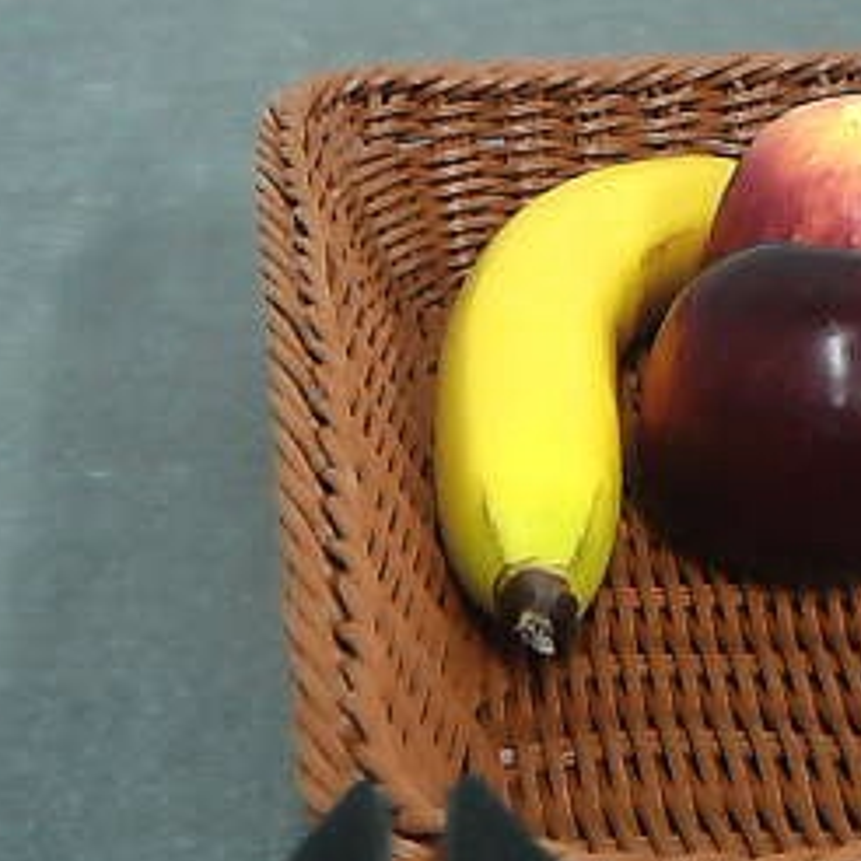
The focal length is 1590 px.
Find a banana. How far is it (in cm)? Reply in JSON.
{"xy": [589, 260], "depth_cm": 35.7}
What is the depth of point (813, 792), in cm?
27.6
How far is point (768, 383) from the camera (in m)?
0.297
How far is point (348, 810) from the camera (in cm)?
11.5
